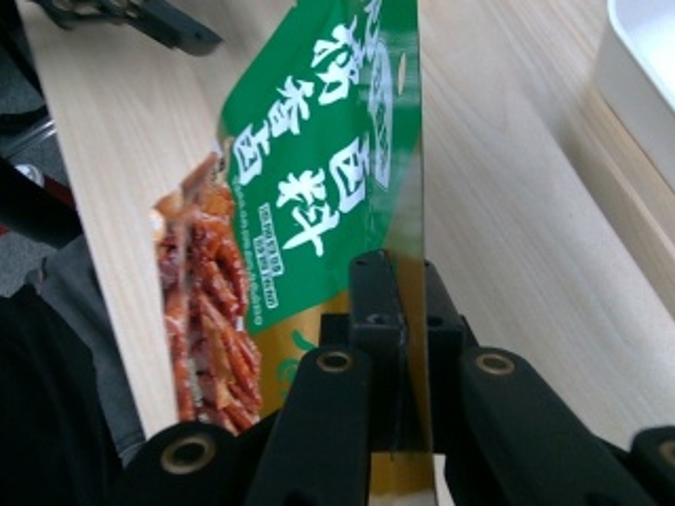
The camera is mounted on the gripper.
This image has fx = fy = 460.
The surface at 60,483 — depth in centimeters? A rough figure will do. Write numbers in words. thirty centimetres
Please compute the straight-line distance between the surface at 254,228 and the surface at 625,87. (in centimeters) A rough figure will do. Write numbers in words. seventeen centimetres
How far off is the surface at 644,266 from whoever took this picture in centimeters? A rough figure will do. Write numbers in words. nineteen centimetres
